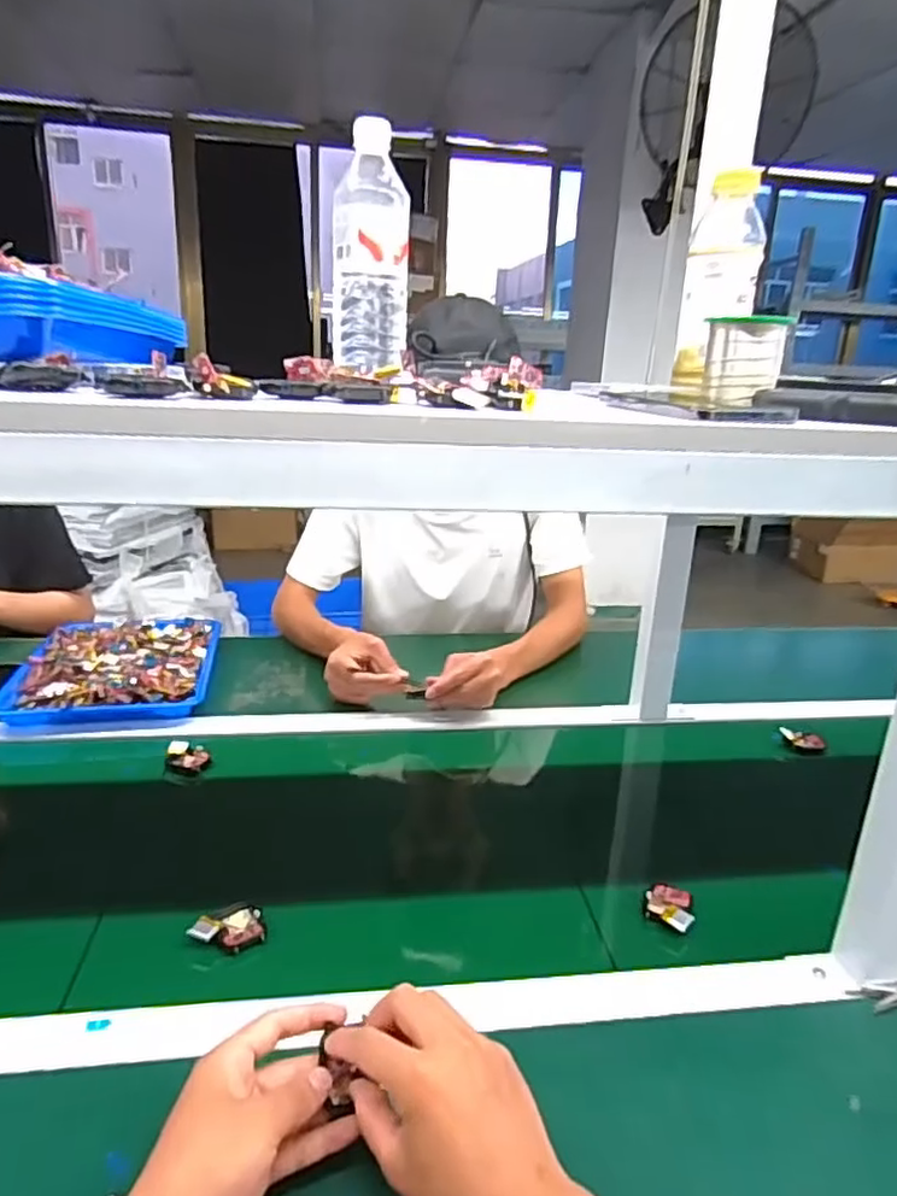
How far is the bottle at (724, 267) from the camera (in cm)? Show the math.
Endpoints: (730, 168), (698, 395)
True span ≈ 21.5 cm
Span in pixels = sqrt((730 - 698)^2 + (395 - 168)^2) = 229 px
Focal length ≈ 720 px
Depth = focal length * true span / span in pixels = 720 * 21.5 / 229 = 67.6 cm
